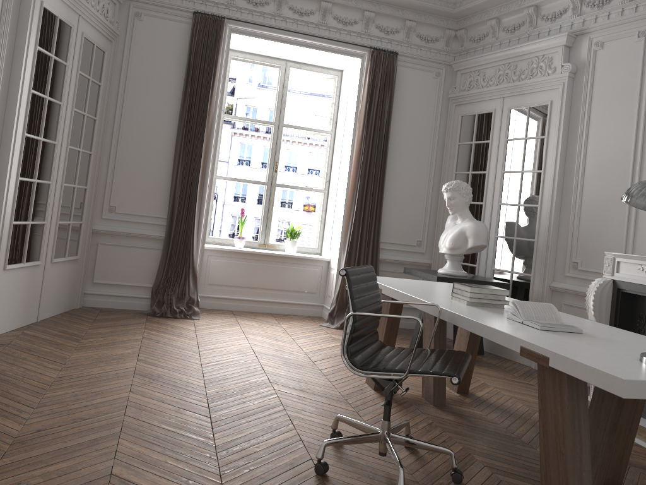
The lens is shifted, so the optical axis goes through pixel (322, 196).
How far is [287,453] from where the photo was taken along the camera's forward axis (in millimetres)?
2672

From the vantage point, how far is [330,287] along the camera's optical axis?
639 centimetres

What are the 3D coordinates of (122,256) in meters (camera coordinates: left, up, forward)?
(2.04, -0.60, 5.66)

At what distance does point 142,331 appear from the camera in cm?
477

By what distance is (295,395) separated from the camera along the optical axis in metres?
3.56

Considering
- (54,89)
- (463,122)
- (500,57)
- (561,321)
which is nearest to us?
(561,321)

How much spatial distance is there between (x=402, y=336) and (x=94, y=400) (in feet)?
11.8

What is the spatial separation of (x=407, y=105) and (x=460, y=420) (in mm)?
3910

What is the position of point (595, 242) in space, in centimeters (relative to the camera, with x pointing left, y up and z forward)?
(-237, -40, 484)

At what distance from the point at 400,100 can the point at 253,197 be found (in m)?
3.91

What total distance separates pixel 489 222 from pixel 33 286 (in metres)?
4.31

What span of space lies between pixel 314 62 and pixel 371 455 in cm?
495

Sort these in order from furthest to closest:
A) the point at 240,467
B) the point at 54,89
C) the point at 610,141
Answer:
the point at 610,141, the point at 54,89, the point at 240,467

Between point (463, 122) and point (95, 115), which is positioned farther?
point (463, 122)

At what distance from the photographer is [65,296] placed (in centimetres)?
517

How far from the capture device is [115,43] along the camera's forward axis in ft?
18.2

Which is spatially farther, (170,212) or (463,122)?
(463,122)

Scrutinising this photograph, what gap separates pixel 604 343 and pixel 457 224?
304 centimetres

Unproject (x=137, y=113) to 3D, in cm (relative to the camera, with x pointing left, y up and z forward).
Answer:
(190, 86, 573)

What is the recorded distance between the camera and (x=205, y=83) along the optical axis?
5.81m

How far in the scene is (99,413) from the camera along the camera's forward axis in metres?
2.88

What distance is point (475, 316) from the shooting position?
8.98 ft

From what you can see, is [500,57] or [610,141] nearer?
[610,141]
